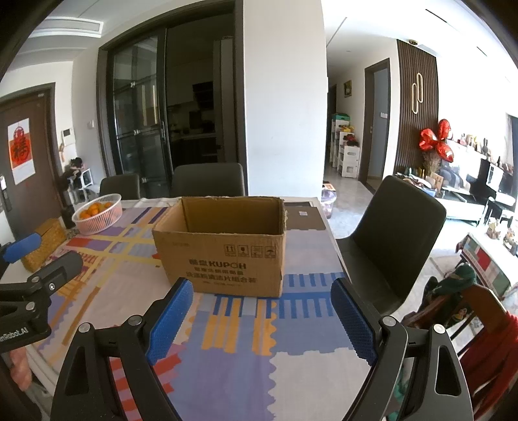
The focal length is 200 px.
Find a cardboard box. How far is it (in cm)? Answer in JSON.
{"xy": [225, 244], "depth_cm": 30.6}
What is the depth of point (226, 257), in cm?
32.0
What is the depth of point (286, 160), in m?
1.450
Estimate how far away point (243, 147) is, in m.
1.419
